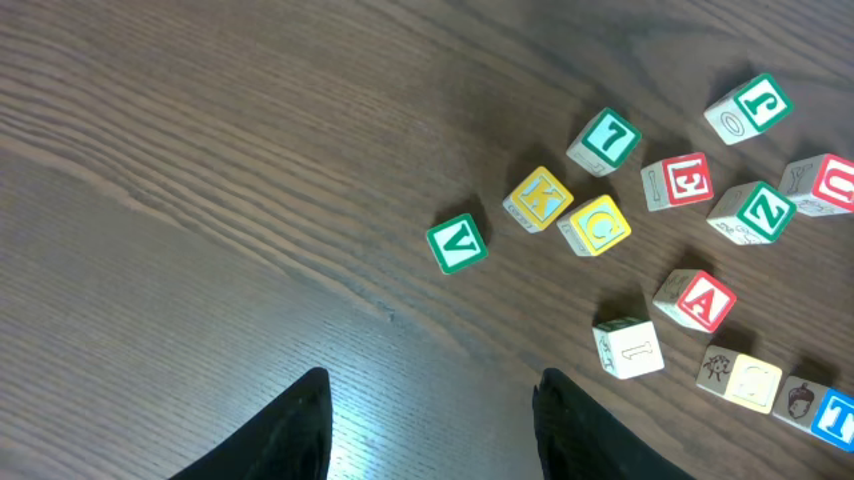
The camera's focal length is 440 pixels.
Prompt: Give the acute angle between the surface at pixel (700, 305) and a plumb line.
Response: 89 degrees

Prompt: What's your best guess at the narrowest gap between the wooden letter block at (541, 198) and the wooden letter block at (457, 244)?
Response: 2.5 cm

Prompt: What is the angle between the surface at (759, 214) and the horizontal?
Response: 1 degree

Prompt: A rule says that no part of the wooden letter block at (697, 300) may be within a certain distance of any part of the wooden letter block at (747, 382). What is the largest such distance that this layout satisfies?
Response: 1.8 cm

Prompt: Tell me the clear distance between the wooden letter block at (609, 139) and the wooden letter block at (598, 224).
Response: 1.7 cm

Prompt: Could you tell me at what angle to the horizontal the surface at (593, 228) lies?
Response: 2 degrees

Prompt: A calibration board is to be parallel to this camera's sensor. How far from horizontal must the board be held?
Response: 3 degrees

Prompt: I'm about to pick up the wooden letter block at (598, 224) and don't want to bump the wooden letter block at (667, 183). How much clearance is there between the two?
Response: 2.9 cm

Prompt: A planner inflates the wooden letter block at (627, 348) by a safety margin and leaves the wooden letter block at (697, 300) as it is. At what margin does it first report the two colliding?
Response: 1.7 cm

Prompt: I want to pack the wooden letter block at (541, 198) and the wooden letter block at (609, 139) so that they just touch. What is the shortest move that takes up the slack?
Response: 2.6 cm

